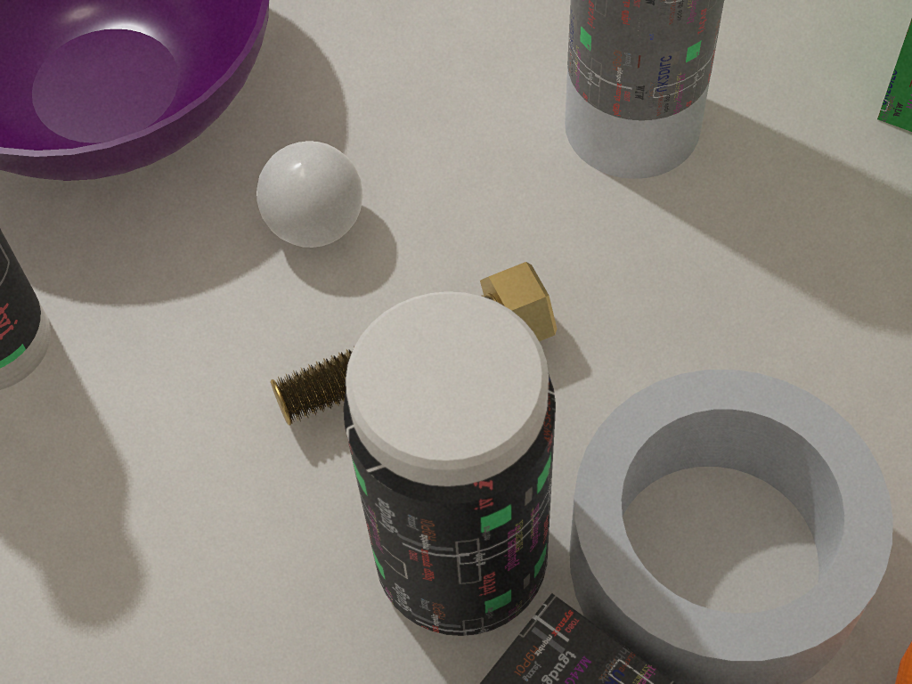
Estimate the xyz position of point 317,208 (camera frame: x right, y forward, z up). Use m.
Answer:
(-0.056, 0.585, 0.053)

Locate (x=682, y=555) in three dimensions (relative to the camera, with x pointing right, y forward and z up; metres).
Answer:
(0.085, 0.543, -0.080)

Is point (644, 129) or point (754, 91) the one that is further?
point (754, 91)

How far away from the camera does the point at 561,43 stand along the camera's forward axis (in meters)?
0.670

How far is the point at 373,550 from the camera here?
507 mm

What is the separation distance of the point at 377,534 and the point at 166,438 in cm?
13.5

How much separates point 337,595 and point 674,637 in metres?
0.131

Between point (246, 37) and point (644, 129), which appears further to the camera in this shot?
point (246, 37)

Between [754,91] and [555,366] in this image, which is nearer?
[555,366]

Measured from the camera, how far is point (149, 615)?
538mm

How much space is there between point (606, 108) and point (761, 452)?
156 mm

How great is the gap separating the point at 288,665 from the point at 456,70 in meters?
0.284

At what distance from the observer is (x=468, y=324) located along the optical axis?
0.429 meters

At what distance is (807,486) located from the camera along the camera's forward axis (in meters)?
0.532

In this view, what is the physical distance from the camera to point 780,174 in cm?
62.9

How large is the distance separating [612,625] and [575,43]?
0.762 ft

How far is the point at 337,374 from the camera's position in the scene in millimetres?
562

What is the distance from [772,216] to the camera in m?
0.618

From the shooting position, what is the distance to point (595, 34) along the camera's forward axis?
1.850ft

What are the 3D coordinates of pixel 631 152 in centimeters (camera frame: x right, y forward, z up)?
(7.4, 61.5, 8.0)

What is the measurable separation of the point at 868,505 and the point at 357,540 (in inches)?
7.36
